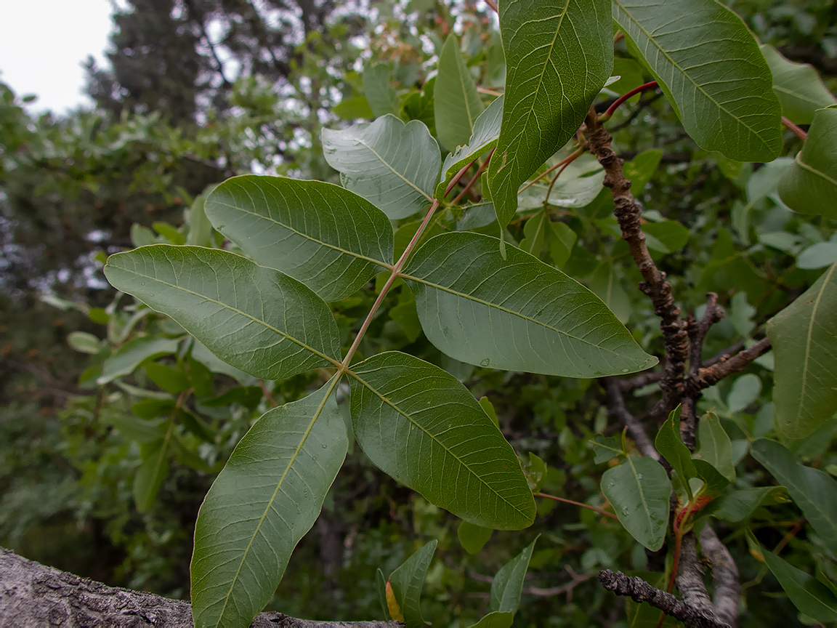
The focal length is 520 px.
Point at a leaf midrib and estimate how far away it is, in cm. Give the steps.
Position in the image: (237, 312)
Opposite edges: (111, 264), (339, 362)
Apparent span = sqrt((339 - 111)**2 + (362 - 264)**2) = 248 px
Actual span ~ 6.9 cm
Depth = focal length * actual span / apparent span = 520 * 6.9 / 248 = 14.5 cm
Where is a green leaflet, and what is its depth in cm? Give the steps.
Position in the image: (514, 312)
Opposite edges: (406, 267), (652, 365)
Apparent span = sqrt((652 - 406)**2 + (365 - 267)**2) = 265 px
Actual span ~ 6.7 cm
Depth = focal length * actual span / apparent span = 520 * 6.7 / 265 = 13.1 cm
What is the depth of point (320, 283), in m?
0.147
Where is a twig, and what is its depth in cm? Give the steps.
Position in the image: (644, 265)
Opposite edges: (592, 110), (675, 406)
Apparent span = sqrt((675 - 592)**2 + (406 - 110)**2) = 307 px
Actual span ~ 9.6 cm
Depth = focal length * actual span / apparent span = 520 * 9.6 / 307 = 16.3 cm
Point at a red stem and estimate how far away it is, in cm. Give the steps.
Position in the image: (625, 97)
Opposite edges: (599, 118), (654, 81)
Apparent span = sqrt((654 - 599)**2 + (118 - 81)**2) = 66 px
Actual span ~ 1.9 cm
Depth = focal length * actual span / apparent span = 520 * 1.9 / 66 = 15.0 cm
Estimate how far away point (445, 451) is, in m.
0.132
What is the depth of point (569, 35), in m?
0.108
